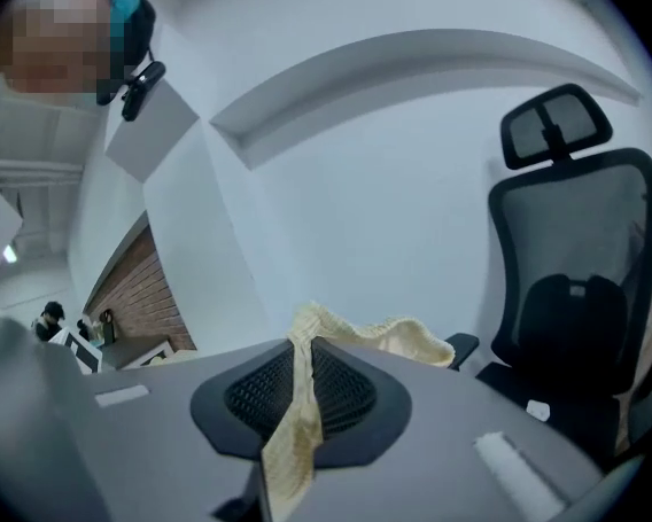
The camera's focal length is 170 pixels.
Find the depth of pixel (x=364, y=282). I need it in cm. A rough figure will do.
55

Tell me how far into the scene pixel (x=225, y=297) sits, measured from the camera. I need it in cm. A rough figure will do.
44

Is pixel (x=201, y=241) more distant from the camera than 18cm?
yes

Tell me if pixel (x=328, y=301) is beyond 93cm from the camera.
no

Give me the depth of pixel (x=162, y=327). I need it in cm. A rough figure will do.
87

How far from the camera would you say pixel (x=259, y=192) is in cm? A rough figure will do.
54

